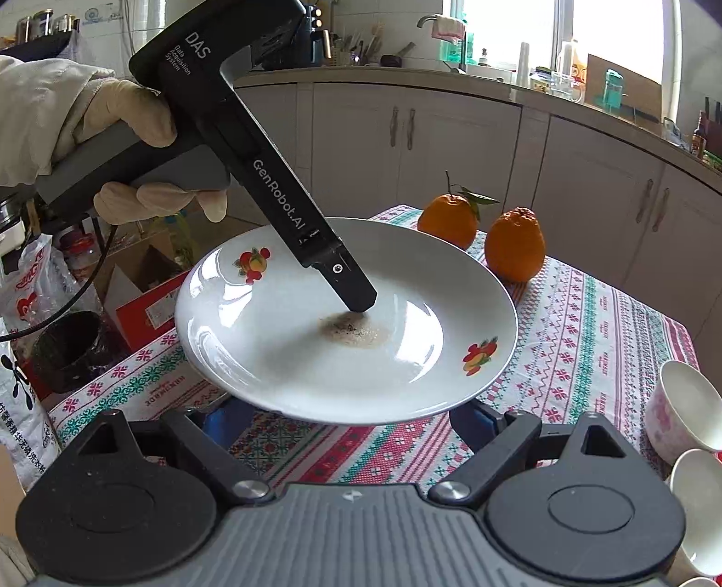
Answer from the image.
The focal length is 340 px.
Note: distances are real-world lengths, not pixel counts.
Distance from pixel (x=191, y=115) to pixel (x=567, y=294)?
45.5 cm
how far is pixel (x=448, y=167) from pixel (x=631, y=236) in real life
62.8 cm
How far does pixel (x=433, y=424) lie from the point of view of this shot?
23.1 cm
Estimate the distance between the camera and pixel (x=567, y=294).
40.1 cm
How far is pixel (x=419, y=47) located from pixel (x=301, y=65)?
55.7 cm
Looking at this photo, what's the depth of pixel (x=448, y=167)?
102.4 cm
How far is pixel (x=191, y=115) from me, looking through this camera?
12.6 cm
